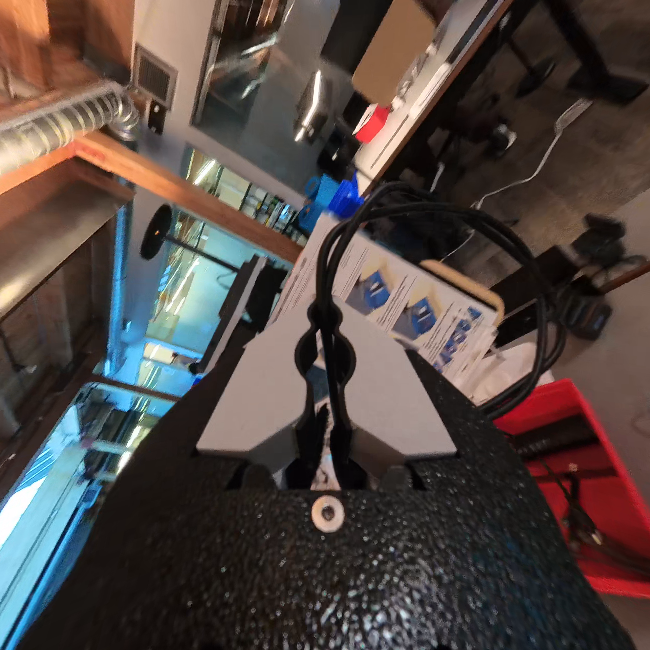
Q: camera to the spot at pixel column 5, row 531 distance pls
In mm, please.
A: 4165 mm
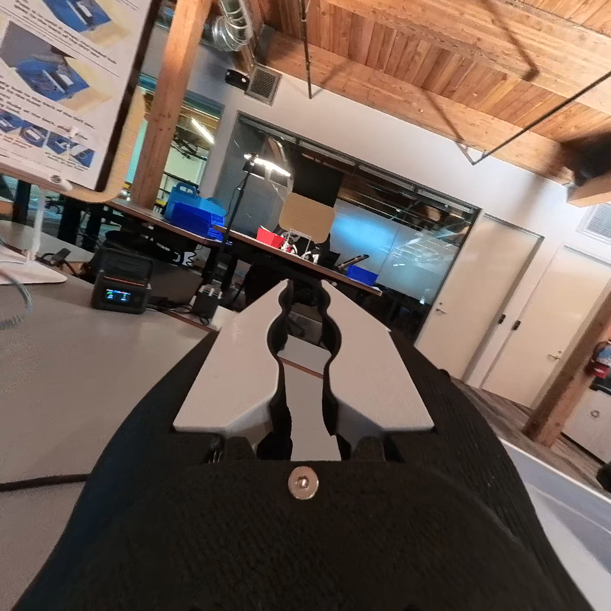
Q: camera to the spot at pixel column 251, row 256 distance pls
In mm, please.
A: 1767 mm
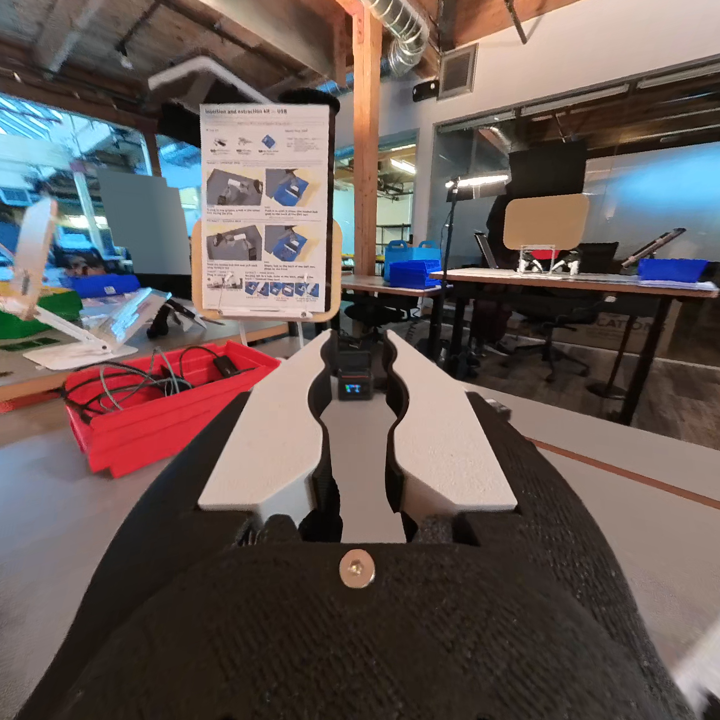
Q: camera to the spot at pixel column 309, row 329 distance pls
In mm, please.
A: 3587 mm
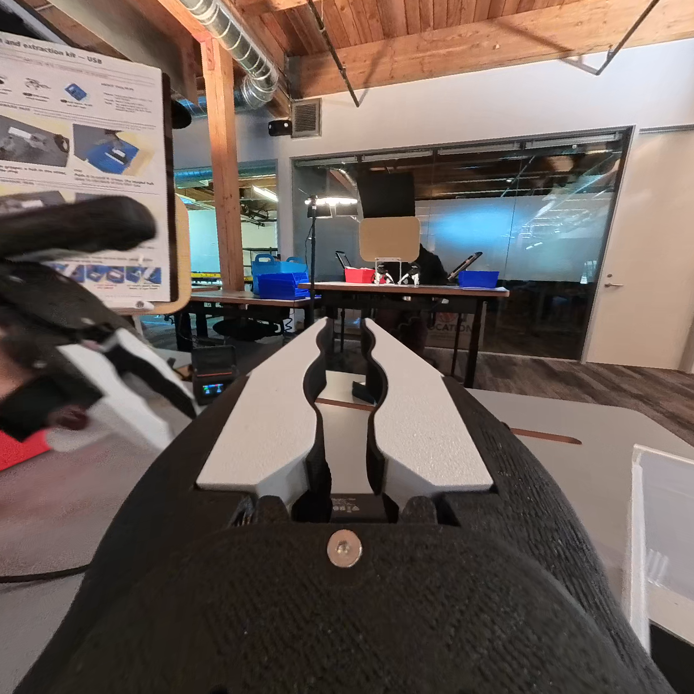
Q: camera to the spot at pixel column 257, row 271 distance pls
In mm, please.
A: 2309 mm
